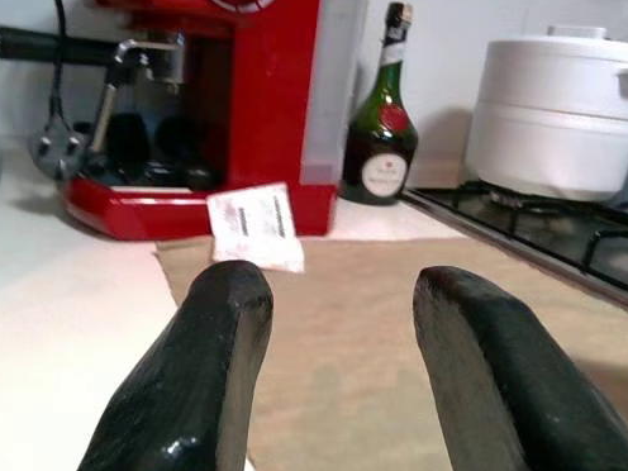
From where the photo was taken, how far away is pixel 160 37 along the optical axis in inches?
16.31

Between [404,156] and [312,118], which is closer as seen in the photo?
[312,118]

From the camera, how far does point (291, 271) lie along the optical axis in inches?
15.41

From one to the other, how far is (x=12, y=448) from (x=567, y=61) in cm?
57.4

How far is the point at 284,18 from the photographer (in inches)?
15.82

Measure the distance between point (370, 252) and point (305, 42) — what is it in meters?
0.187

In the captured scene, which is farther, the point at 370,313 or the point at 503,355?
the point at 370,313

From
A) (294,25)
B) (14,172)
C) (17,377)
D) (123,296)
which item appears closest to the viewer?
(17,377)

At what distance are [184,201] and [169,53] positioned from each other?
0.131 meters

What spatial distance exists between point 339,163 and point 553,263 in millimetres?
213

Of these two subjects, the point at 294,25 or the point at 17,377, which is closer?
the point at 17,377

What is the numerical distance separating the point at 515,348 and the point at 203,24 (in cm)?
38.9

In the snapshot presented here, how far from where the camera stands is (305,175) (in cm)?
45.8

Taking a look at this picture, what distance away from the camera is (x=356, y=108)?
669 millimetres

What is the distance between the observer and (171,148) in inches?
19.92

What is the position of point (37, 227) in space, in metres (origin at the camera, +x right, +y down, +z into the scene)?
(-0.226, -0.007, 0.412)

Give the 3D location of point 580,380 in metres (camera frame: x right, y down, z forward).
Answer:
(0.033, 0.018, 0.064)

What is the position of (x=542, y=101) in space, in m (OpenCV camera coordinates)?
(0.244, -0.143, 0.553)

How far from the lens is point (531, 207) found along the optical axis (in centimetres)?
59.8

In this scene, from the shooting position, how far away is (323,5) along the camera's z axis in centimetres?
41.2

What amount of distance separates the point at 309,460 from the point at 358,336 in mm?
109

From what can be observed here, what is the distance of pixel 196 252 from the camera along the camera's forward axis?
1.302 ft

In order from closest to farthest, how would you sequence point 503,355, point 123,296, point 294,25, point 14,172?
1. point 503,355
2. point 123,296
3. point 294,25
4. point 14,172
